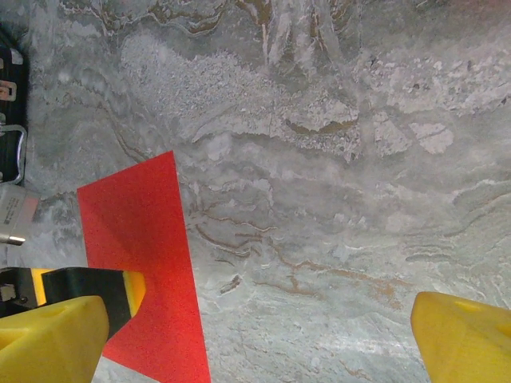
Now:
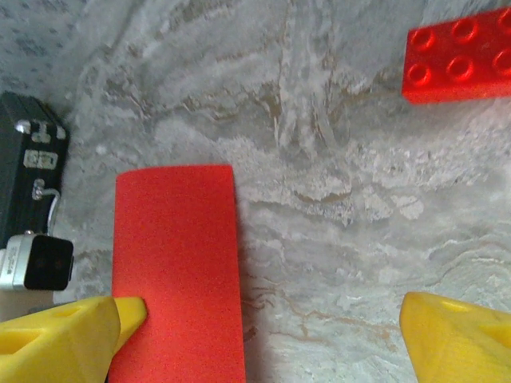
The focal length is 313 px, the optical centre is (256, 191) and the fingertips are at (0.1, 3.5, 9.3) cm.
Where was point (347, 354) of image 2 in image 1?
[342, 309]
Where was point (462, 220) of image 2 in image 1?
[505, 154]
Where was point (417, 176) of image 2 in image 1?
[448, 96]
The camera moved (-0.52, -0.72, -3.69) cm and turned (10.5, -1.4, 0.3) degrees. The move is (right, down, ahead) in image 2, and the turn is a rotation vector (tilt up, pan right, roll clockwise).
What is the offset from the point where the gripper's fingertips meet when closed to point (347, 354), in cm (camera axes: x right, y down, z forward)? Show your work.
Match in image 1: (342, 309)
Lens distortion: small
Corrected for the turn = (342, 309) rotated by (-10.5, 1.4, -0.3) degrees = (360, 381)
Disparity in y = 381 - 354 = 27 px
Pixels from centre = 381 - 191 = 190 px
Depth = (focal length × move down - pixels from centre × move ahead) / disparity = (313 × (-0.72) - 190 × (-3.69)) / 27 = (-225.36 - (-701.1)) / 27 = 475.74 / 27 = 17.6 cm
Right of the camera ≈ 5.2 cm
Down from the camera ≈ 9.3 cm
Offset = (right, down, depth) - fingertips = (5.2, 9.3, 17.6) - (0.1, 3.5, 9.3) = (5.1, 5.8, 8.3) cm
Is that point where the fingertips would close? no
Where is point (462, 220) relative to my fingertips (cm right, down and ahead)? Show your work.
Match in image 1: (505, 154)
Lens distortion: small
Corrected for the turn = (505, 154) rotated by (-10.5, 1.4, -0.3) degrees = (516, 210)
Disparity in x = 516 - 462 = 54 px
Pixels from centre = 516 - 256 = 260 px
Depth = (focal length × move right - pixels from centre × move ahead) / disparity = (313 × (-0.52) - 260 × (-3.69)) / 54 = (-162.76 - (-959.4)) / 54 = 796.64 / 54 = 14.8 cm
Right of the camera = (x - centre x) × depth / focal length = (462 - 256) × 14.8 / 313 = 9.7 cm
Down from the camera = (y - centre y) × depth / focal length = (220 - 191) × 14.8 / 313 = 1.4 cm
Offset = (right, down, depth) - fingertips = (9.7, 1.4, 14.8) - (0.1, 3.5, 9.3) = (9.6, -2.1, 5.5) cm
Is that point where the fingertips would close? no
